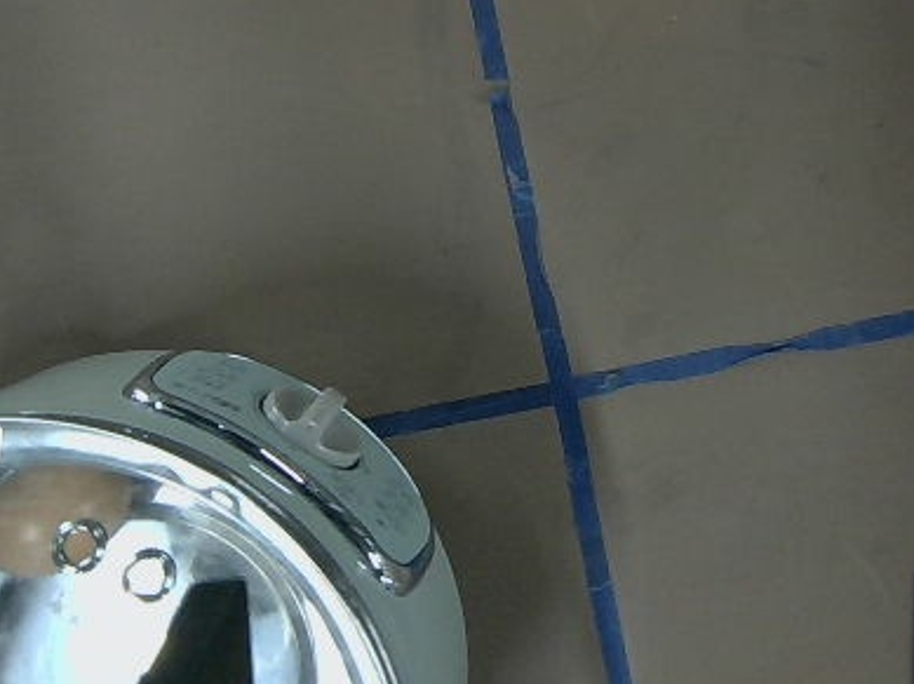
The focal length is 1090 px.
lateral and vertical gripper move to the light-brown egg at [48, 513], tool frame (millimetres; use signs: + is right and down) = (-175, 77)
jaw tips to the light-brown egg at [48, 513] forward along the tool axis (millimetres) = 231
